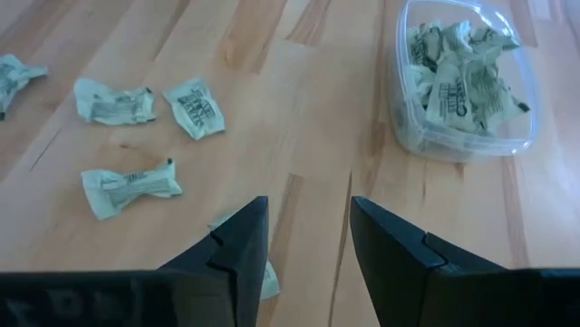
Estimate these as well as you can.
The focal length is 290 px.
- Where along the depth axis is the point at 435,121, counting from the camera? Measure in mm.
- 196 mm
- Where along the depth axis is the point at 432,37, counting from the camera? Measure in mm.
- 236 mm
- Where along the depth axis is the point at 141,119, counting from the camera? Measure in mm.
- 213 mm
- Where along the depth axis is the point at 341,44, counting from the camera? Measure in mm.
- 272 mm
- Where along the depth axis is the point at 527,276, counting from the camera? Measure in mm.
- 36 mm
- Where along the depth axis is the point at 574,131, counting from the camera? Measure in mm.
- 256 mm
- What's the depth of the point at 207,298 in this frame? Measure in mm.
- 49 mm
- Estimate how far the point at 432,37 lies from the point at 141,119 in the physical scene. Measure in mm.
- 234 mm
